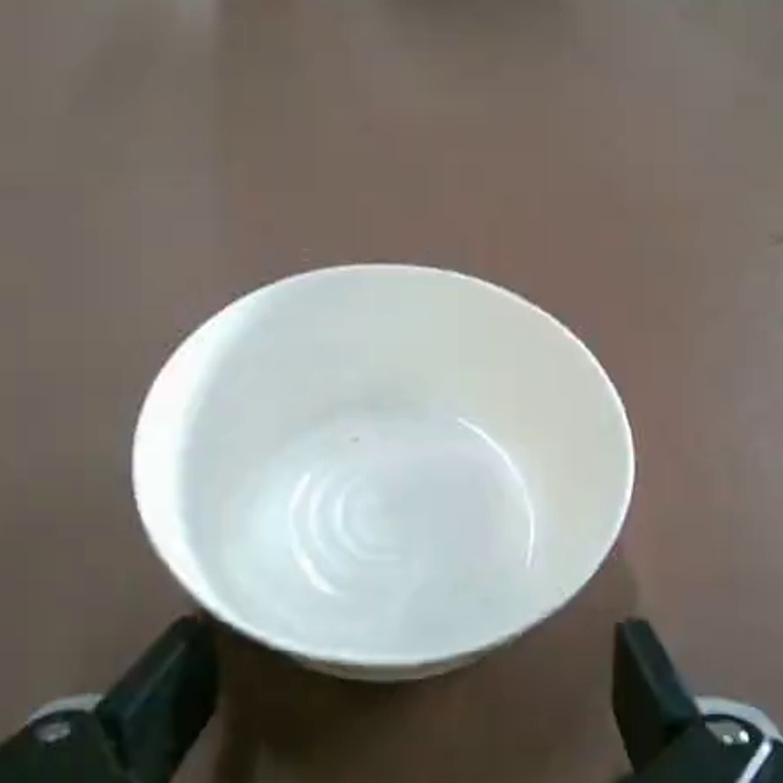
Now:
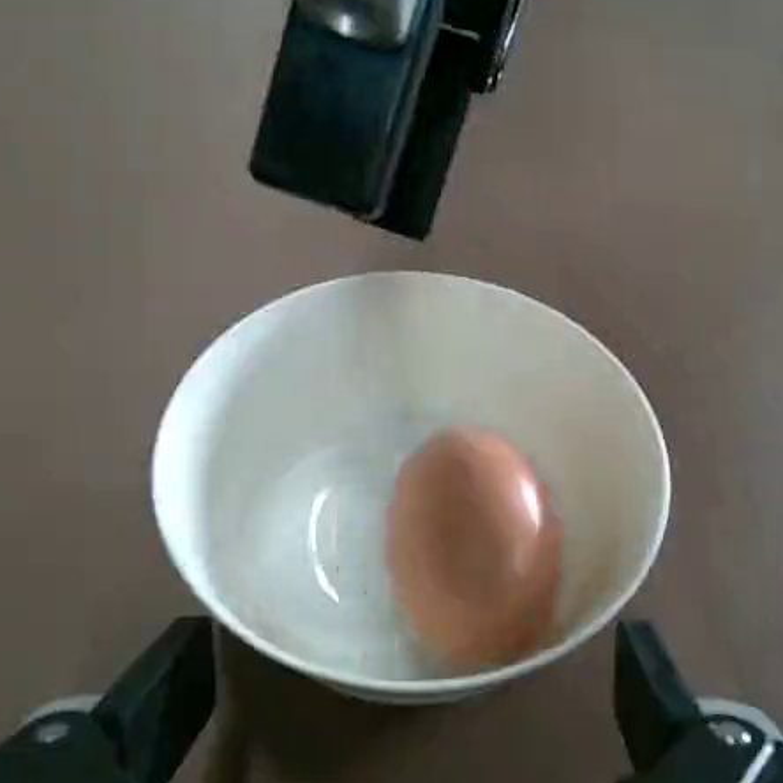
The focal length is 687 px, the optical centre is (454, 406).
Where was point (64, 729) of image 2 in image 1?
on the gripper
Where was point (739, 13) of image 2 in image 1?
[709, 4]
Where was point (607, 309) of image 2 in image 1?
[577, 298]
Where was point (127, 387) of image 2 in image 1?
[109, 383]
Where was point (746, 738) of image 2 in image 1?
on the gripper
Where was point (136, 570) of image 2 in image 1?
[120, 559]
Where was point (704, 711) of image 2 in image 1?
on the gripper
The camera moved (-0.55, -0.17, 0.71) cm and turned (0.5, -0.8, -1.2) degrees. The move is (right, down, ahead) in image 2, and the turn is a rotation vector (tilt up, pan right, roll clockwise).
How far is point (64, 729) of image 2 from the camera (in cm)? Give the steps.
In image 1: it moves with the camera, so can't triangulate
Estimated depth ≈ 9.6 cm
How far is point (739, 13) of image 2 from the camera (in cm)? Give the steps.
In image 1: (709, 4)
Lens distortion: small
Without the rotation = (709, 4) rotated by (-0.5, 0.8, 1.2) degrees = (727, 15)
Disparity in x = 727 − 739 = -12 px
Pixels from centre = 727 − 454 = 273 px
Depth = (focal length × move right − pixels from centre × move ahead) / disparity = (687 × (-0.55) − 273 × 0.71) / (-12) = (-377.85 − 193.83) / (-12) = -571.68 / (-12) = 47.6 cm
